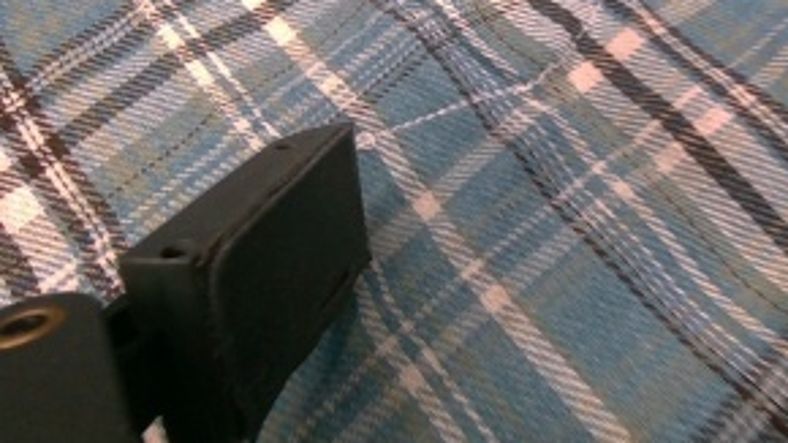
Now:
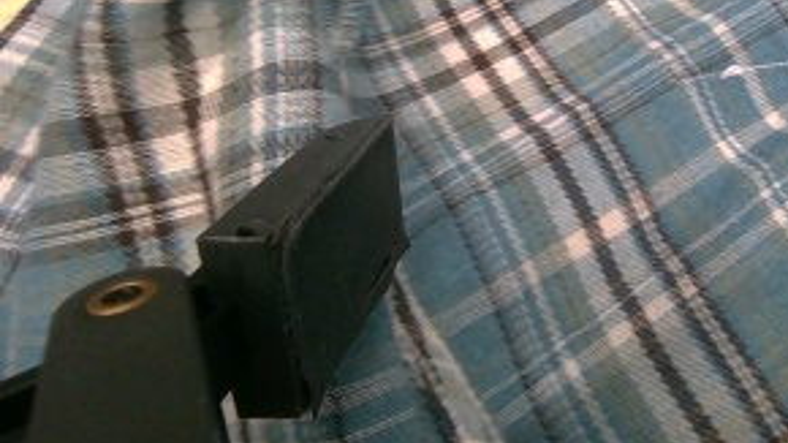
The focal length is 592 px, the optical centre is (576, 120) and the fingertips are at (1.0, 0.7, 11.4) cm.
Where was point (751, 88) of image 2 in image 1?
[389, 162]
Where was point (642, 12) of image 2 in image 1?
[235, 73]
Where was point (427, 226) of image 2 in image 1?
out of view
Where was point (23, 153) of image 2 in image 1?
out of view
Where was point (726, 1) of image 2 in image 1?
[350, 34]
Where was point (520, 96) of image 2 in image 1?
[30, 249]
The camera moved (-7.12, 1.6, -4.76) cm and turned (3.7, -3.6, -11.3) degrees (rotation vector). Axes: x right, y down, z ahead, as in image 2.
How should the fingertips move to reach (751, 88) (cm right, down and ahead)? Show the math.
Same point in image 1: (389, 162)
Lens distortion: small
With the camera's turn undone = (389, 162) rotated by (-3.7, 3.6, 11.3) degrees = (420, 166)
Disparity in x = 420 - 751 = -331 px
Pixels from centre = 420 - 576 = -156 px
Depth = (focal length * move right - pixels from centre * move ahead) / disparity = (592 * (-7.12) - (-156) * (-4.76)) / (-331) = (-4215.04 - 742.56) / (-331) = -4957.6 / (-331) = 15.0 cm
Right of the camera = (x - centre x) * depth / focal length = (751 - 576) * 15.0 / 592 = 4.4 cm
Down from the camera = (y - centre y) * depth / focal length = (88 - 120) * 15.0 / 592 = -0.8 cm
From the fingertips = (right, down, depth) - fingertips = (4.4, -0.8, 15.0) - (1.0, 0.7, 11.4) = (3.4, -1.5, 3.6) cm
Between the fingers? no
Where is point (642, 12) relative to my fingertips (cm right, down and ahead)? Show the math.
Same point in image 1: (235, 73)
Lens distortion: small
With the camera's turn undone = (235, 73) rotated by (-3.7, 3.6, 11.3) degrees = (296, 52)
Disparity in x = 296 - 642 = -346 px
Pixels from centre = 296 - 576 = -280 px
Depth = (focal length * move right - pixels from centre * move ahead) / disparity = (592 * (-7.12) - (-280) * (-4.76)) / (-346) = (-4215.04 - 1332.8) / (-346) = -5547.84 / (-346) = 16.0 cm
Right of the camera = (x - centre x) * depth / focal length = (642 - 576) * 16.0 / 592 = 1.8 cm
Down from the camera = (y - centre y) * depth / focal length = (12 - 120) * 16.0 / 592 = -2.9 cm
From the fingertips = (right, down, depth) - fingertips = (1.8, -2.9, 16.0) - (1.0, 0.7, 11.4) = (0.8, -3.6, 4.6) cm
Between the fingers? no
